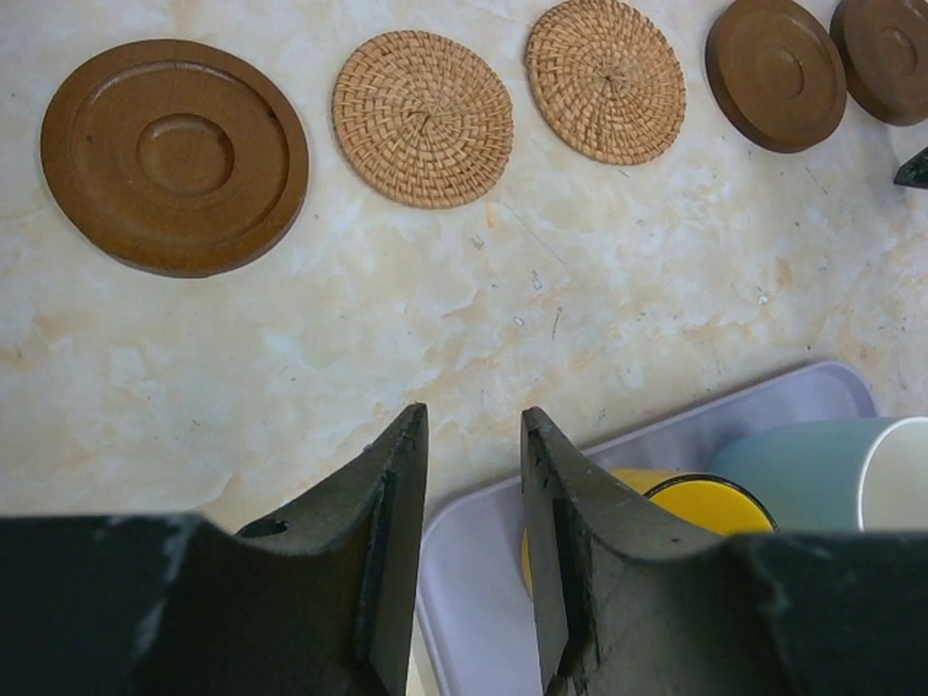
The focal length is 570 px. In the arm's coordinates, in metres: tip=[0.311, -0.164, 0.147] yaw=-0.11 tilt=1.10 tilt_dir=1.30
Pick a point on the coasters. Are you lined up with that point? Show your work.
Coasters: pixel (422, 119)
Spot straight below the gripper: (399, 442)
Error right in the image ~ 0.006 m
Error up in the image ~ 0.166 m
Image right, in the arm's axes = (cos(yaw), sin(yaw)) = (cos(-0.11), sin(-0.11)) = (0.994, -0.110)
Image up, in the arm's axes = (-sin(yaw), cos(yaw)) = (0.110, 0.994)
Move = error right * image right + error up * image up = 0.006 * (0.994, -0.110) + 0.166 * (0.110, 0.994) = (0.024, 0.164) m
New position = tip + move = (0.311, -0.164) + (0.024, 0.164) = (0.335, 0.000) m
Distance to move = sqrt(0.024**2 + 0.164**2) = 0.166 m
Lined up (within 0.02 m)? 0.166 >= 0.02, so no
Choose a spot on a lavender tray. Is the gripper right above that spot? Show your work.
Lavender tray: pixel (471, 595)
Spot straight below the gripper: (399, 442)
Error right in the image ~ 0.036 m
Error up in the image ~ -0.071 m
Image right, in the arm's axes = (cos(yaw), sin(yaw)) = (cos(-0.11), sin(-0.11)) = (0.994, -0.110)
Image up, in the arm's axes = (-sin(yaw), cos(yaw)) = (0.110, 0.994)
Move = error right * image right + error up * image up = 0.036 * (0.994, -0.110) + (-0.071) * (0.110, 0.994) = (0.028, -0.075) m
New position = tip + move = (0.311, -0.164) + (0.028, -0.075) = (0.339, -0.239) m
Distance to move = sqrt(0.028**2 + (-0.075)**2) = 0.080 m
Lined up (within 0.02 m)? 0.080 >= 0.02, so no
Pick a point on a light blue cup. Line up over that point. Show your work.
Light blue cup: pixel (812, 464)
Spot straight below the gripper: (399, 442)
Error right in the image ~ 0.171 m
Error up in the image ~ -0.011 m
Image right, in the arm's axes = (cos(yaw), sin(yaw)) = (cos(-0.11), sin(-0.11)) = (0.994, -0.110)
Image up, in the arm's axes = (-sin(yaw), cos(yaw)) = (0.110, 0.994)
Move = error right * image right + error up * image up = 0.171 * (0.994, -0.110) + (-0.011) * (0.110, 0.994) = (0.169, -0.030) m
New position = tip + move = (0.311, -0.164) + (0.169, -0.030) = (0.480, -0.194) m
Distance to move = sqrt(0.169**2 + (-0.030)**2) = 0.172 m
Already lined up (within 0.02 m)? 0.172 >= 0.02, so no
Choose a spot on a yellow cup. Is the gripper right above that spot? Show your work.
Yellow cup: pixel (711, 505)
Spot straight below the gripper: (399, 442)
Error right in the image ~ 0.115 m
Error up in the image ~ -0.028 m
Image right, in the arm's axes = (cos(yaw), sin(yaw)) = (cos(-0.11), sin(-0.11)) = (0.994, -0.110)
Image up, in the arm's axes = (-sin(yaw), cos(yaw)) = (0.110, 0.994)
Move = error right * image right + error up * image up = 0.115 * (0.994, -0.110) + (-0.028) * (0.110, 0.994) = (0.111, -0.040) m
New position = tip + move = (0.311, -0.164) + (0.111, -0.040) = (0.422, -0.204) m
Distance to move = sqrt(0.111**2 + (-0.040)**2) = 0.118 m
Lined up (within 0.02 m)? 0.118 >= 0.02, so no
